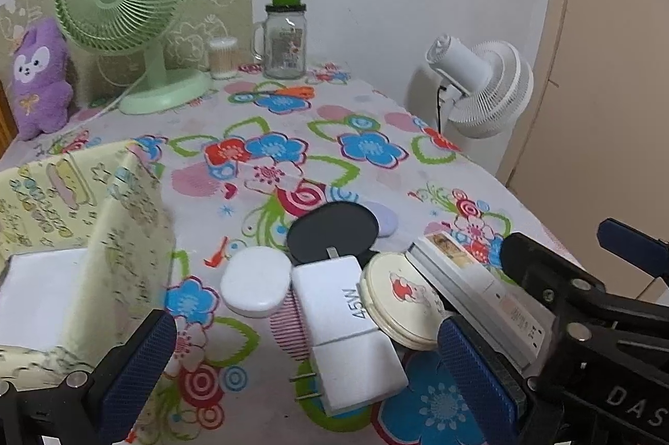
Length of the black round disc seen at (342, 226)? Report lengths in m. 0.072
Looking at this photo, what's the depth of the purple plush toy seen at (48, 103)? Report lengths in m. 0.389
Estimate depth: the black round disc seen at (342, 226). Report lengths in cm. 24.2
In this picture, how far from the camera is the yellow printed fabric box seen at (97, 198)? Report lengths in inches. 7.7
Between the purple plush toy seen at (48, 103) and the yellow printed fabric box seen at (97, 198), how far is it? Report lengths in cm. 40.0
